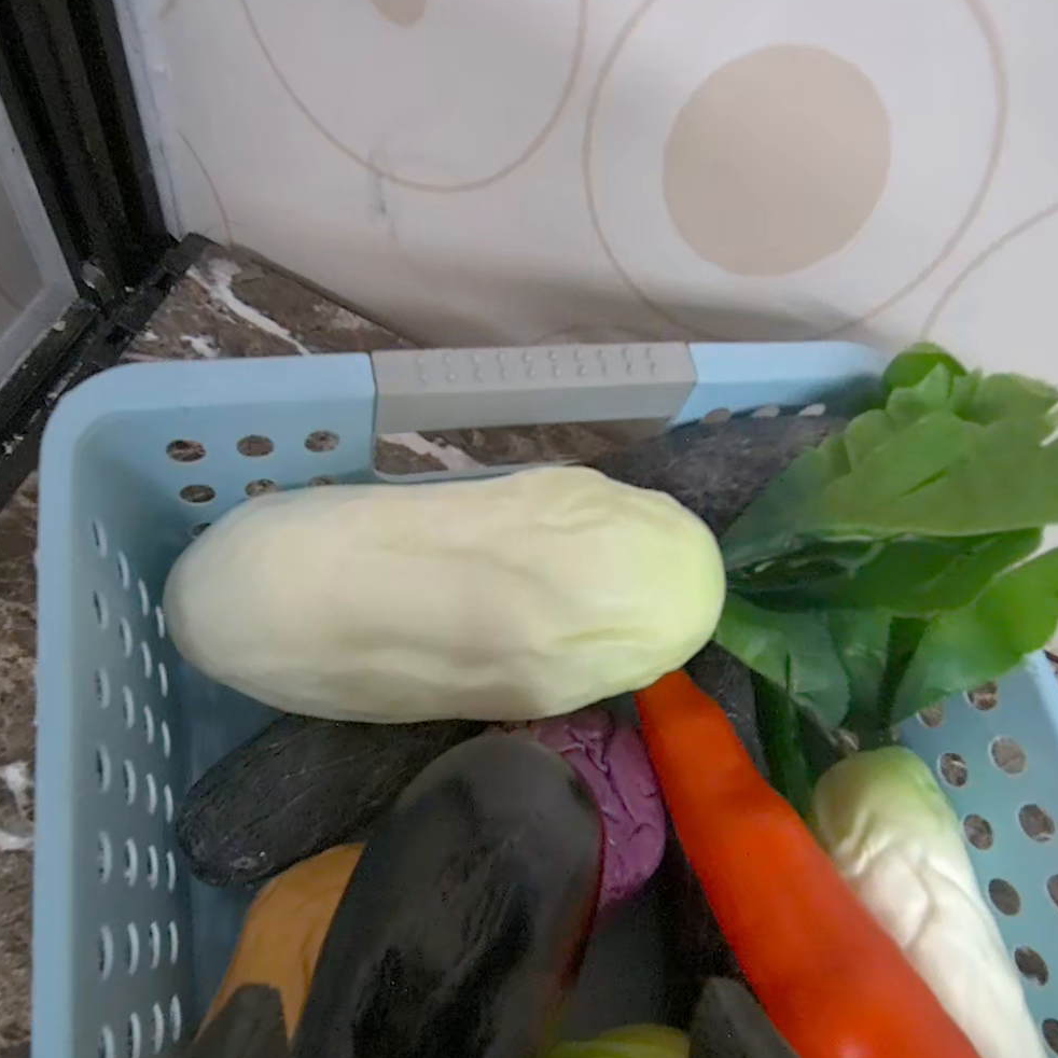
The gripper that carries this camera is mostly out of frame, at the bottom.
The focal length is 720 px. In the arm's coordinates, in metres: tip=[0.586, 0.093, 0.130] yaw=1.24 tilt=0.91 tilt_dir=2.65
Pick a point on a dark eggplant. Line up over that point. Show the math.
Dark eggplant: at (461, 927)
Where the gripper would land: (460, 1026)
Error right in the picture ≈ 0.000 m
Error up in the picture ≈ 0.013 m
Picture right, in the arm's axes = (cos(yaw), sin(yaw)) = (cos(1.24), sin(1.24)) = (0.325, 0.946)
Picture up, in the arm's axes = (-sin(yaw), cos(yaw)) = (-0.946, 0.325)
Move = error right · picture right + error up · picture up = 0.000 · (0.325, 0.946) + 0.013 · (-0.946, 0.325) = (-0.012, 0.004) m
Goal = tip + move = (0.586, 0.093) + (-0.012, 0.004) = (0.574, 0.097) m
Distance to move = √((-0.012)² + 0.004²) = 0.013 m
Already lined up (within 0.02 m)? 0.013 < 0.02, so yes
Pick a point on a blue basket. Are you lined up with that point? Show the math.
Blue basket: at (166, 437)
Where the gripper would land: (460, 1026)
Error right in the picture ≈ -0.061 m
Error up in the picture ≈ 0.104 m
Picture right, in the arm's axes = (cos(yaw), sin(yaw)) = (cos(1.24), sin(1.24)) = (0.325, 0.946)
Picture up, in the arm's axes = (-sin(yaw), cos(yaw)) = (-0.946, 0.325)
Move = error right · picture right + error up · picture up = -0.061 · (0.325, 0.946) + 0.104 · (-0.946, 0.325) = (-0.118, -0.024) m
Goal = tip + move = (0.586, 0.093) + (-0.118, -0.024) = (0.468, 0.069) m
Distance to move = √((-0.118)² + (-0.024)²) = 0.120 m
Lined up (within 0.02 m)? 0.120 ≥ 0.02, so no
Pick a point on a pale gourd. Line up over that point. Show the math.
Pale gourd: at (504, 599)
Where the gripper would land: (460, 1026)
Error right in the picture ≈ 0.009 m
Error up in the picture ≈ 0.069 m
Picture right, in the arm's axes = (cos(yaw), sin(yaw)) = (cos(1.24), sin(1.24)) = (0.325, 0.946)
Picture up, in the arm's axes = (-sin(yaw), cos(yaw)) = (-0.946, 0.325)
Move = error right · picture right + error up · picture up = 0.009 · (0.325, 0.946) + 0.069 · (-0.946, 0.325) = (-0.062, 0.031) m
Goal = tip + move = (0.586, 0.093) + (-0.062, 0.031) = (0.524, 0.124) m
Distance to move = √((-0.062)² + 0.031²) = 0.069 m
Already lined up (within 0.02 m)? 0.069 ≥ 0.02, so no
